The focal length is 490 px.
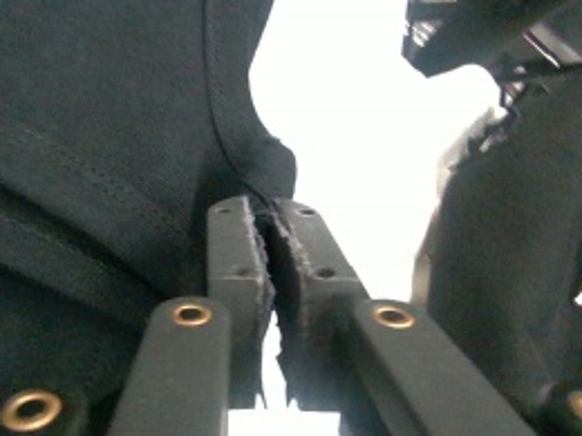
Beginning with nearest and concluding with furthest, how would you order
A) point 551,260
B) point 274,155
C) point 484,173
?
1. point 274,155
2. point 551,260
3. point 484,173

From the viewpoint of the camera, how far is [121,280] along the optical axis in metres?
0.095

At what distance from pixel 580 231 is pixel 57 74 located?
256 millimetres

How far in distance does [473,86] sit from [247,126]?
0.217 meters

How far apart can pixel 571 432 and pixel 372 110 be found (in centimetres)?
15.0

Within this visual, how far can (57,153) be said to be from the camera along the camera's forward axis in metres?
0.092

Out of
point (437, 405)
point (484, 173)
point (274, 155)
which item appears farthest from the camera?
point (484, 173)

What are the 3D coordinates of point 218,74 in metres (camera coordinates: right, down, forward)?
(-0.022, -0.043, 0.145)

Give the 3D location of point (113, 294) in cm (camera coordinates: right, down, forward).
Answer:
(-3.5, 1.5, 9.3)

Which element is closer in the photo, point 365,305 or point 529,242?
point 365,305

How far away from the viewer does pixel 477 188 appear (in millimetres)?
292

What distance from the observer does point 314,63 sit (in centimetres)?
17.6

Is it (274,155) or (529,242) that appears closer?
(274,155)

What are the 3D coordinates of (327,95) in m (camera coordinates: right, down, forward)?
(0.013, -0.044, 0.177)

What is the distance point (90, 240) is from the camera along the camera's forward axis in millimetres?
92

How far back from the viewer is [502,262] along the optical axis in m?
0.252

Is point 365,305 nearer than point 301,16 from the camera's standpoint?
Yes

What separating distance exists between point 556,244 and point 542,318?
0.121 ft

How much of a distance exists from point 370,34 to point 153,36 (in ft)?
0.314

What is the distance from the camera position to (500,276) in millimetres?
249

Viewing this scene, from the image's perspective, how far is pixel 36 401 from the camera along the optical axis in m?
0.051

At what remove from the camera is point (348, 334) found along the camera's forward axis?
75 millimetres

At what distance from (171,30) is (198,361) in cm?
11.3
